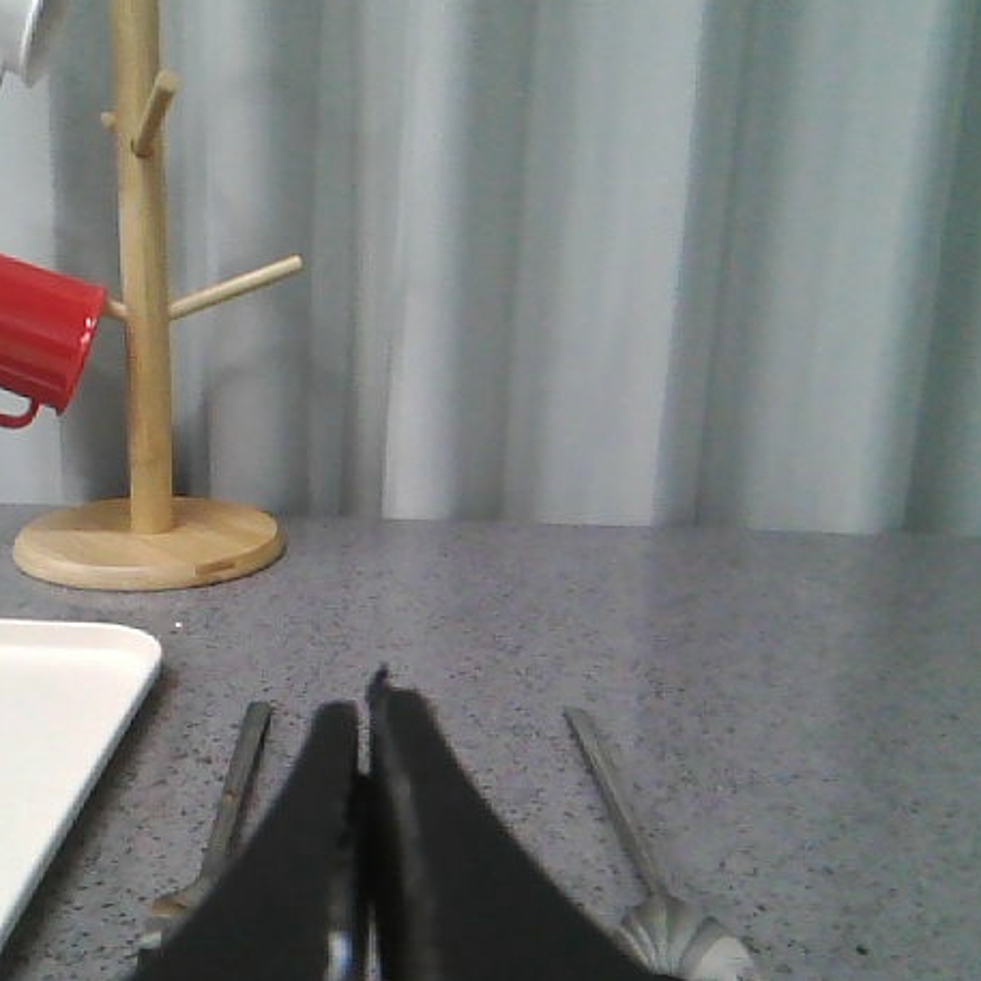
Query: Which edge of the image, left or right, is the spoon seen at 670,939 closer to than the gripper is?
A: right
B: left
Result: A: right
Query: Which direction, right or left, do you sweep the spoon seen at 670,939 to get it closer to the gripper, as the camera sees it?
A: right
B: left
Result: B: left
